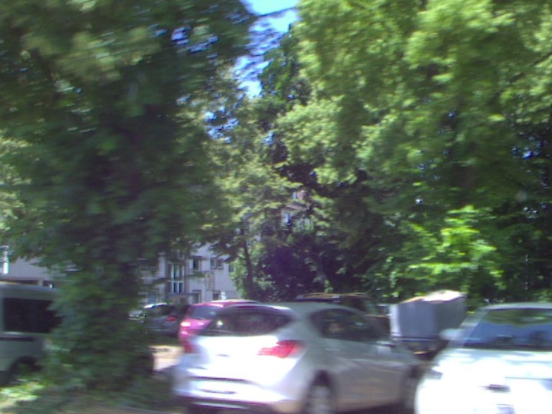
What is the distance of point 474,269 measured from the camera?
18.2 m

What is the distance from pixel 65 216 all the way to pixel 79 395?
230 centimetres

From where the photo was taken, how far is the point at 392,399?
9.12 meters

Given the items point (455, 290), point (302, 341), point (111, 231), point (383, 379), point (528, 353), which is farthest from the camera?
point (455, 290)

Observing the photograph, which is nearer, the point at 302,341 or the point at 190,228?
the point at 302,341

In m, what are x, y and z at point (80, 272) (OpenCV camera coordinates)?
(-2.82, 0.91, 9.90)

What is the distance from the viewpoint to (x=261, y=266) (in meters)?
41.3

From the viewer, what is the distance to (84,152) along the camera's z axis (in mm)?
9496

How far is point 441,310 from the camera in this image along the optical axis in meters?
17.0

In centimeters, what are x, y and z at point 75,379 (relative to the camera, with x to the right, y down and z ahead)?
(-267, 219, 893)

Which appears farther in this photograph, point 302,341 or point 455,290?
point 455,290

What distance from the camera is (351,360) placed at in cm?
803

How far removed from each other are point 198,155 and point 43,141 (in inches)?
91.5

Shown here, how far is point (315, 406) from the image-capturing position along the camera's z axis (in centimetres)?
730

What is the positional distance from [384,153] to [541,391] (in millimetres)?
16826

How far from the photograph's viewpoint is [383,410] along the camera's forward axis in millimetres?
10114

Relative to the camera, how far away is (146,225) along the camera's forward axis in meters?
9.70

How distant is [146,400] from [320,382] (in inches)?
112

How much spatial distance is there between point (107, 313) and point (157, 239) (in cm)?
235

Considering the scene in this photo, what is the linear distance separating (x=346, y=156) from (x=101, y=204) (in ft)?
73.5

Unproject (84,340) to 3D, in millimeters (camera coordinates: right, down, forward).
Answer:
(-2656, 1770, 9399)

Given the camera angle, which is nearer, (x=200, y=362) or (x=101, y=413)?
(x=200, y=362)

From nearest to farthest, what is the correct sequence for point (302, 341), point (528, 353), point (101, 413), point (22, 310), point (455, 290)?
1. point (528, 353)
2. point (302, 341)
3. point (101, 413)
4. point (22, 310)
5. point (455, 290)
